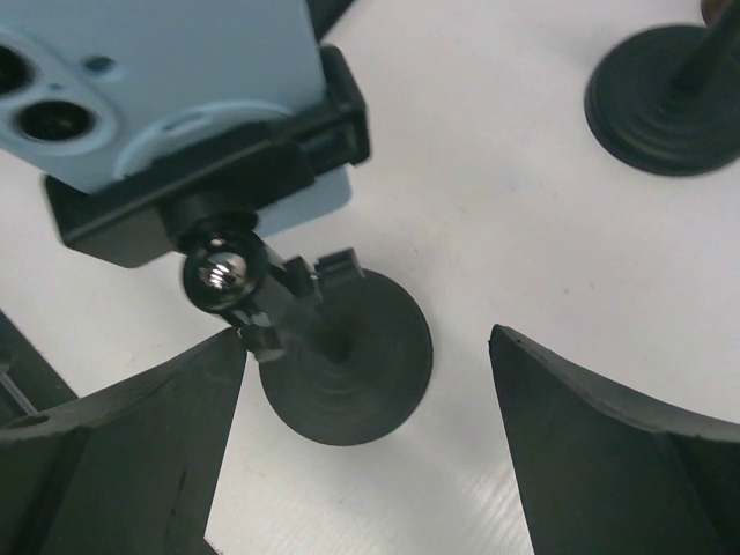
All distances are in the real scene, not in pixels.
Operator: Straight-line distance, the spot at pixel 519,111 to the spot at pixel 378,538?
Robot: 11.7 inches
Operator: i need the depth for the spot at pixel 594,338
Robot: 10.7 inches
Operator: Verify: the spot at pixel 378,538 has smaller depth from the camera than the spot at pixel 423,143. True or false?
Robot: true
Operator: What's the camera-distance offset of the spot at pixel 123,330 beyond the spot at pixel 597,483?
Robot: 9.6 inches
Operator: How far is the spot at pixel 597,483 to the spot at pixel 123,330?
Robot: 12.9 inches
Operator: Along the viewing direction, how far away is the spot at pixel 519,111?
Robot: 12.7 inches
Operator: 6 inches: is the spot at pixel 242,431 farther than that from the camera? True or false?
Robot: true
